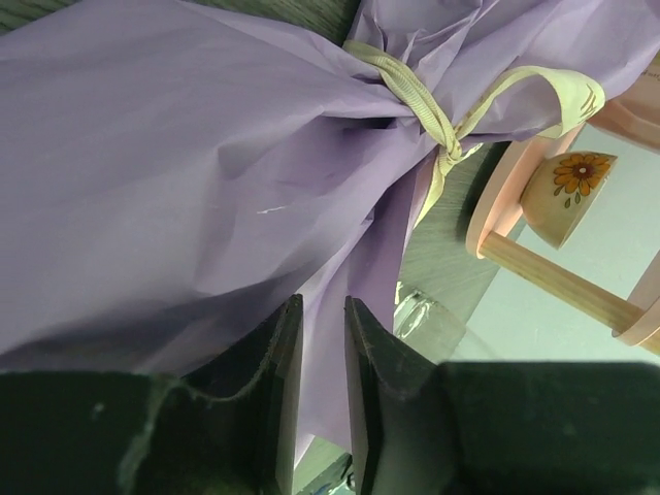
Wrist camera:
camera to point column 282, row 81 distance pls 114 mm
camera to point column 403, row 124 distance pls 146 mm
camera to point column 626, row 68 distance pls 176 mm
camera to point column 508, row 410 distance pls 32 mm
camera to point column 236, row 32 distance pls 115 mm
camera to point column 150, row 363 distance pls 114 mm
